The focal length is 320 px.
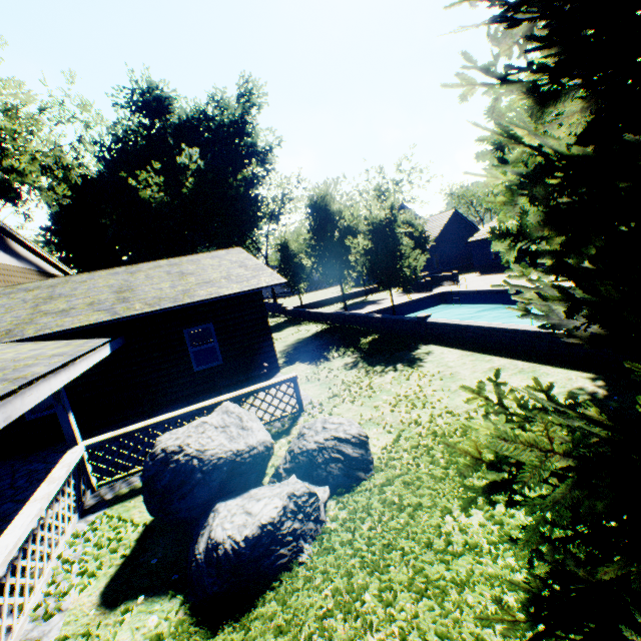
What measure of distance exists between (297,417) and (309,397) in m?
1.25

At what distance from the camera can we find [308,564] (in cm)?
407

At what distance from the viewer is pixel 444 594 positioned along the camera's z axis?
332cm

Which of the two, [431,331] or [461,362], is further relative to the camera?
[431,331]

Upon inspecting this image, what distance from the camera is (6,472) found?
29.1 feet

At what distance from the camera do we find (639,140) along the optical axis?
4.20 feet

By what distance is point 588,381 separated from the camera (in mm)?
7102

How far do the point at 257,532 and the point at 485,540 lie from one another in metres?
2.79

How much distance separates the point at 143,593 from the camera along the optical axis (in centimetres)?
416

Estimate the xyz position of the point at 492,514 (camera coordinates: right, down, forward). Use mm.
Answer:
(2240, 2527, 4180)

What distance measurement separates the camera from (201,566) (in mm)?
3979

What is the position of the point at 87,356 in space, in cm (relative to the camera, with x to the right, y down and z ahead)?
(-501, 76, 689)

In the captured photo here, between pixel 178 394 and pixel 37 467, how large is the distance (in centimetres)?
408

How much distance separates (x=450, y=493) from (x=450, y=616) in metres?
1.71

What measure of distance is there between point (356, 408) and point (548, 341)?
5.50 meters

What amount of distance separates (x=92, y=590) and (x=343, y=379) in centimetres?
717

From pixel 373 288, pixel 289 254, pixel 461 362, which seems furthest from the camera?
pixel 373 288

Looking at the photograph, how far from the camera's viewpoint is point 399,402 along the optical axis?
8.03 meters

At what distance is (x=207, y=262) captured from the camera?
14812 millimetres

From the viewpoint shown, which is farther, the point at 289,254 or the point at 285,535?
the point at 289,254

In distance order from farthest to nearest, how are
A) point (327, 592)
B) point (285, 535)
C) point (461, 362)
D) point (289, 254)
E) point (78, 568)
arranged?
point (289, 254) > point (461, 362) > point (78, 568) > point (285, 535) > point (327, 592)

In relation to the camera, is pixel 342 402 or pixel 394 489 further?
pixel 342 402

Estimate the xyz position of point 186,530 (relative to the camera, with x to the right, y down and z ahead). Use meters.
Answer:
(-2.09, 3.28, 5.00)
